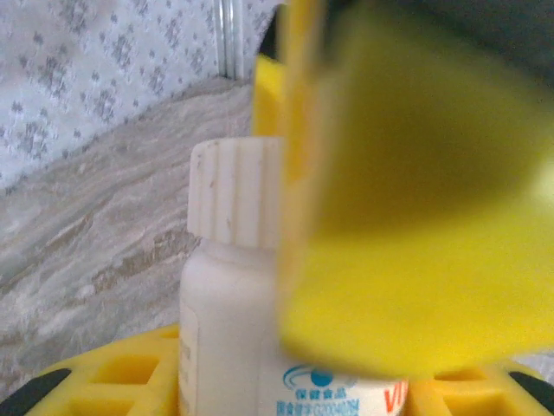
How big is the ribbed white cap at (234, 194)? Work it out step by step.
True span ≈ 1.5 cm
Endpoints: (233, 243), (236, 138)
Span in the image = √((236 − 233)² + (243 − 138)²) = 105 px
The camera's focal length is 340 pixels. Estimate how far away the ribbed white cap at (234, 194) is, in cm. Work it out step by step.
Depth = focal length × true span ÷ span in the image = 340 × 1.5 ÷ 105 = 4.9 cm
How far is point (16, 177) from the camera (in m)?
0.436
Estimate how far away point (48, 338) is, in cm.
28.5
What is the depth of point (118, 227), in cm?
38.3
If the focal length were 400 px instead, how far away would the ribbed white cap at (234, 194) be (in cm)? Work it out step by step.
Depth = focal length × true span ÷ span in the image = 400 × 1.5 ÷ 105 = 5.7 cm
